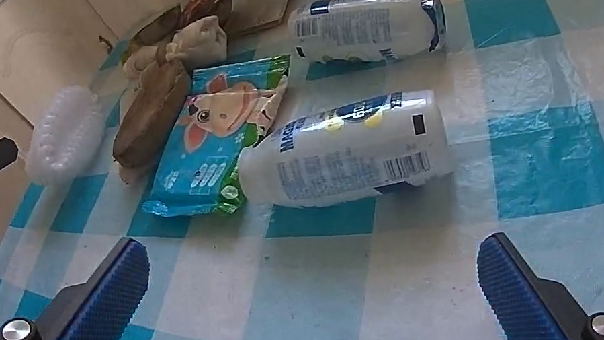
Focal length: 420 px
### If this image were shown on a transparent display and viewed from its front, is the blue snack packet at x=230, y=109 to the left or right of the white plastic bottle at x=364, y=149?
left

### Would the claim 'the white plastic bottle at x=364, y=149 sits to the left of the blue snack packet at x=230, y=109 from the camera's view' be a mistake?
yes

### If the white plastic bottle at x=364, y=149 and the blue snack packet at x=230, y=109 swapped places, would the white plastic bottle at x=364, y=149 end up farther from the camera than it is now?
yes

